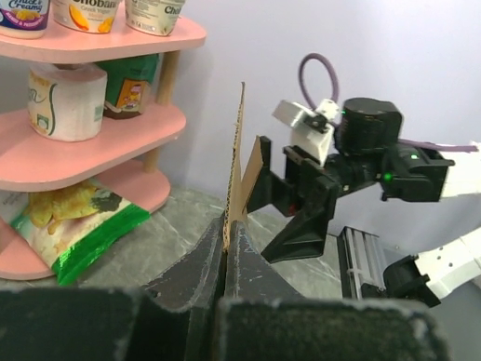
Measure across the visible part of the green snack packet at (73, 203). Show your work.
Actual size ≈ 13.4 cm
Edge pixels: (29, 243), (98, 182)
Size in pixels = √((98 − 29)² + (243 − 182)²) = 92 px
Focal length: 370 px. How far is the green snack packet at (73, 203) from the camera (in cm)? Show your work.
Depth = focal length × actual size / size in pixels = 370 × 13.4 / 92 = 53.9 cm
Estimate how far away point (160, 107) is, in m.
0.718
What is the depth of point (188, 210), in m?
0.791
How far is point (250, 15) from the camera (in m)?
0.694
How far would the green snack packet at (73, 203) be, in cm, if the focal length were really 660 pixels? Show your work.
Depth = focal length × actual size / size in pixels = 660 × 13.4 / 92 = 96.1 cm
